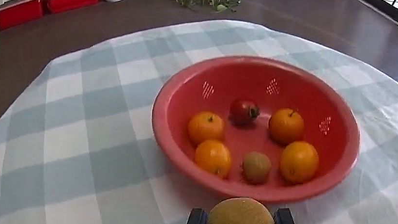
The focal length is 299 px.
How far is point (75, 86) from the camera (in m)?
0.366
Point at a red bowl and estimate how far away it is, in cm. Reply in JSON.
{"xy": [171, 102], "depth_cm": 28.7}
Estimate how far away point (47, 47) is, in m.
1.351
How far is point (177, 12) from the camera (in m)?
1.717
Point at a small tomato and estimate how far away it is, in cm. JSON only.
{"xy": [243, 112], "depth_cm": 33.3}
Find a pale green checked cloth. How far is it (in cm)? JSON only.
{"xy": [55, 147], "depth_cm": 28.9}
